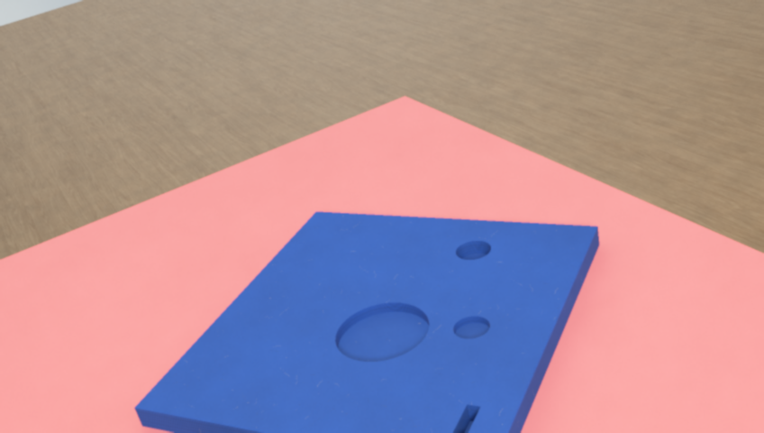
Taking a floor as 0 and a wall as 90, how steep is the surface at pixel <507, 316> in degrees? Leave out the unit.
0

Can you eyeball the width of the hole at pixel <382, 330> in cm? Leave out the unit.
4

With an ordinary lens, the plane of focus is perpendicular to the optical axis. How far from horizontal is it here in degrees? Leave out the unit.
62

